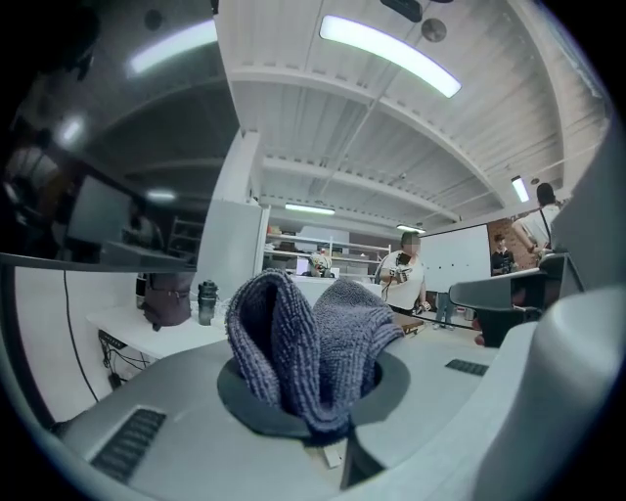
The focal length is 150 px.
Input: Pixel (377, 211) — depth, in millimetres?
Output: Approximately 4299 mm.
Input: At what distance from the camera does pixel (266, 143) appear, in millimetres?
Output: 2000 mm, roughly.
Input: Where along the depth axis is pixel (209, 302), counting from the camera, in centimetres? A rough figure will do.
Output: It's roughly 55 cm from the lens.
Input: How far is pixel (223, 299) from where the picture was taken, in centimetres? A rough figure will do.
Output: Approximately 91 cm.
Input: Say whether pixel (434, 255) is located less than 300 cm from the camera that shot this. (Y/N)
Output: Y
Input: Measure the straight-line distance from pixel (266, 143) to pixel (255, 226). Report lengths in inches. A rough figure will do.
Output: Straight line: 71 in.
